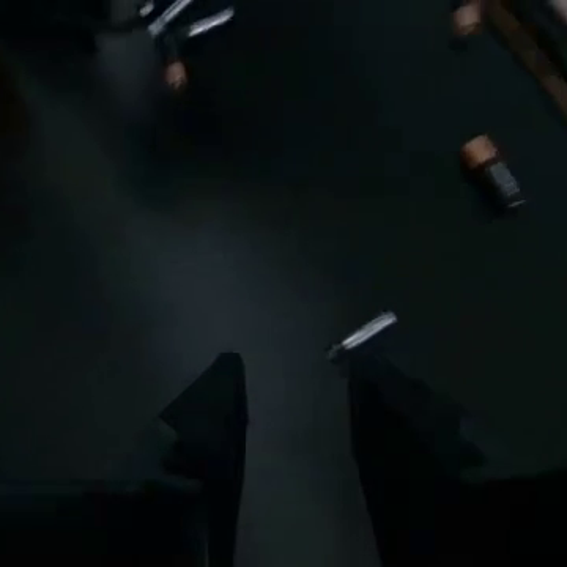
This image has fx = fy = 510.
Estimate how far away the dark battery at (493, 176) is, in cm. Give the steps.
True size ≈ 4.9 cm
Opposite edges: (471, 140), (513, 209)
Apparent size = √((513 - 471)² + (209 - 140)²) = 81 px
Distance from the camera = focal length × true size / apparent size = 510 × 4.9 / 81 = 30.9 cm
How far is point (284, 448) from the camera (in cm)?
30.6
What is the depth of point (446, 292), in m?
0.31
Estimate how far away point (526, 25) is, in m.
0.33
